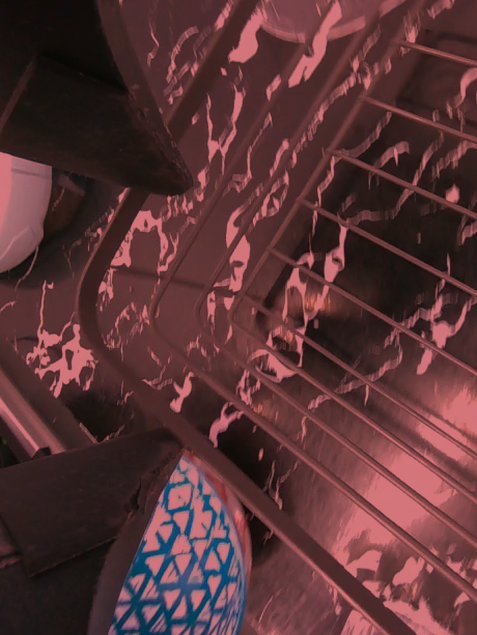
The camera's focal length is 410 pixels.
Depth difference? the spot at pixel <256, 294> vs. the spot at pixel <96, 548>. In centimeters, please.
Roughly 17.4 centimeters

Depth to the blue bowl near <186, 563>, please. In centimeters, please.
Roughly 16.1 centimeters

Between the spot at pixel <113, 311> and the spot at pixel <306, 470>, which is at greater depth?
The spot at pixel <113, 311>

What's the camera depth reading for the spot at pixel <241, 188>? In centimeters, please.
Roughly 25.7 centimeters

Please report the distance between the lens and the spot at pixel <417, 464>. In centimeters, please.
Roughly 20.4 centimeters

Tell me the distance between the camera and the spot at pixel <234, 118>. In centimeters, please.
Roughly 26.3 centimeters

